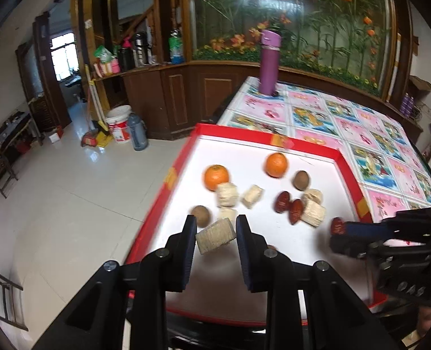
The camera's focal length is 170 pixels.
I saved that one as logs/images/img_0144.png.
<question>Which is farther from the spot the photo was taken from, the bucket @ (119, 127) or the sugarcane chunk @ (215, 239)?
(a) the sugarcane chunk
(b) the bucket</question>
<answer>b</answer>
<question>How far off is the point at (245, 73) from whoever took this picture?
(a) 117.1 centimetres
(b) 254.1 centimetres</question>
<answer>a</answer>
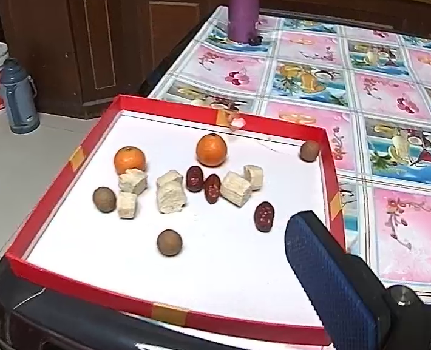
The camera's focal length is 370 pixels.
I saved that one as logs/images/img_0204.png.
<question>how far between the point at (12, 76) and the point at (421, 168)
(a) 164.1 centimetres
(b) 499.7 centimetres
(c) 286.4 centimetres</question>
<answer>a</answer>
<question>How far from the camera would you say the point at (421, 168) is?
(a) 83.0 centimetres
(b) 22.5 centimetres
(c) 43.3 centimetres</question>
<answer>c</answer>
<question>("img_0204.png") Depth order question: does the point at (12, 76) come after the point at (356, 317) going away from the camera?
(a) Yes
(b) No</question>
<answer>a</answer>
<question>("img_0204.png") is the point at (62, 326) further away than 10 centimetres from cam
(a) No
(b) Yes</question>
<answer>b</answer>
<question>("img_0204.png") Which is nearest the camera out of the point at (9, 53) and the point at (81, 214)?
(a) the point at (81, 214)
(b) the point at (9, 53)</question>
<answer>a</answer>
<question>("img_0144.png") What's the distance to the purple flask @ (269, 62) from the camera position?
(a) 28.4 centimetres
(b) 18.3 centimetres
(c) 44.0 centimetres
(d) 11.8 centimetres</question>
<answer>c</answer>
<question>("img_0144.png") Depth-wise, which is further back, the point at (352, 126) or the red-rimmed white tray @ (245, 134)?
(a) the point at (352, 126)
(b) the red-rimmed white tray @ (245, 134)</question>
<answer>a</answer>
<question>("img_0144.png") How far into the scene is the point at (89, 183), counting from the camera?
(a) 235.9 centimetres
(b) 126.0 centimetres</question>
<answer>b</answer>
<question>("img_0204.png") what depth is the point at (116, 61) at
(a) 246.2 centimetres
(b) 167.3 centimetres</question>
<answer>b</answer>
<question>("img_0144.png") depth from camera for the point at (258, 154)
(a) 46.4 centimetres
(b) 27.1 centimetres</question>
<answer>b</answer>
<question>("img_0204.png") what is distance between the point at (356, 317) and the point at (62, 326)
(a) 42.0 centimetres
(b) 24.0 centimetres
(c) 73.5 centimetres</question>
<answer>b</answer>
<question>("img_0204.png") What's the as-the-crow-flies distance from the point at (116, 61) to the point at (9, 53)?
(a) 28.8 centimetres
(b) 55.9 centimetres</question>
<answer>b</answer>
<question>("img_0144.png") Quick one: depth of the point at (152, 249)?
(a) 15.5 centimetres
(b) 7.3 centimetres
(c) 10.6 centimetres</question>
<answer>a</answer>
